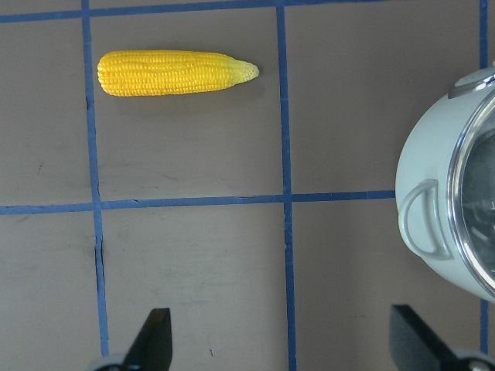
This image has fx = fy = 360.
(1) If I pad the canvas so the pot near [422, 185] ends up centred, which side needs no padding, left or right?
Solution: left
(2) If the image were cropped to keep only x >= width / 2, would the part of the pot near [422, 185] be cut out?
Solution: no
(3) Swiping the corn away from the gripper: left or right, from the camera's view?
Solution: left
